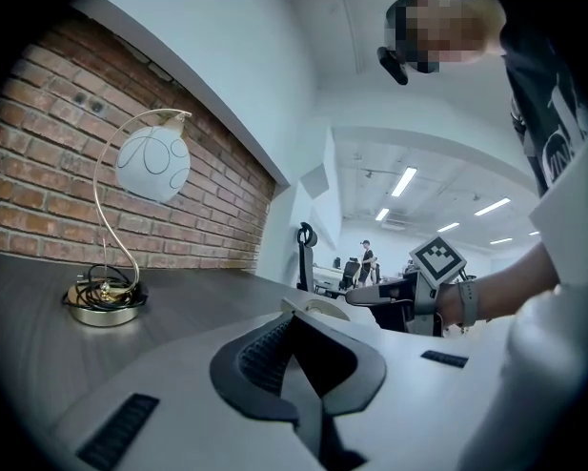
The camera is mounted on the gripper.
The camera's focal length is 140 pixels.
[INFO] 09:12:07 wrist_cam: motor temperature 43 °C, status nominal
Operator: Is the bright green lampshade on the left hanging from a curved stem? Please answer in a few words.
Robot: Yes, but the lampshade is white.
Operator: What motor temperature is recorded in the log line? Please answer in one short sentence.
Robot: The recorded motor temperature is 43 °C.
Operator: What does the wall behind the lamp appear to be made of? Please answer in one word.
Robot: Brick
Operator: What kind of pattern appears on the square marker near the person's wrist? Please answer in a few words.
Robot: A black-and-white blocky pattern
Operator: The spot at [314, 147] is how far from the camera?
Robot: 1053 mm.
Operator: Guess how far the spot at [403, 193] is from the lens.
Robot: 3429 mm.
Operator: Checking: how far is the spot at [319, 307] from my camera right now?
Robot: 361 mm.
